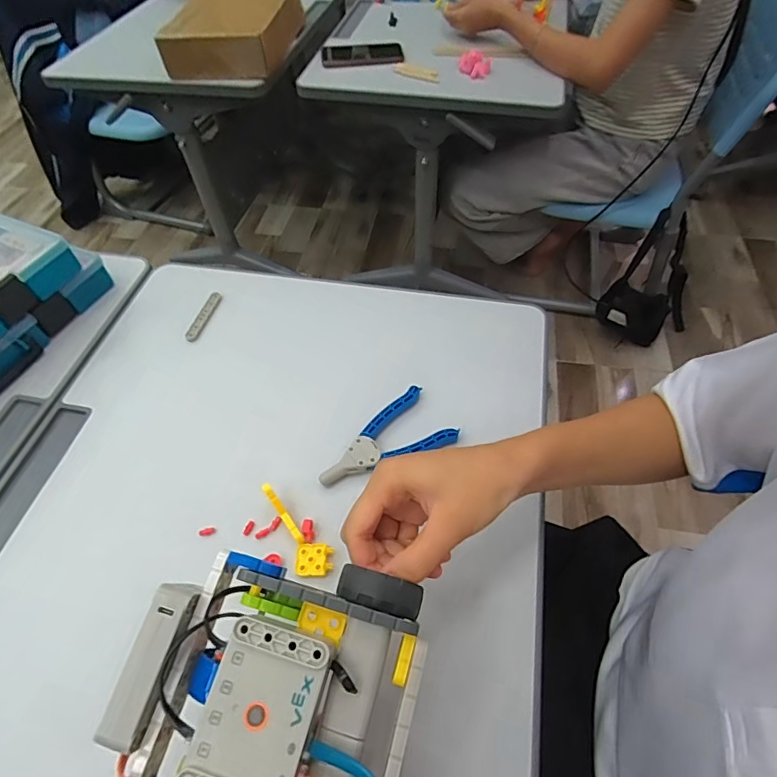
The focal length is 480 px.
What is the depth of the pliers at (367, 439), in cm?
45.2
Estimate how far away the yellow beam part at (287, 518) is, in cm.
40.5
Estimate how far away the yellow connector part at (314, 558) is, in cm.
39.2
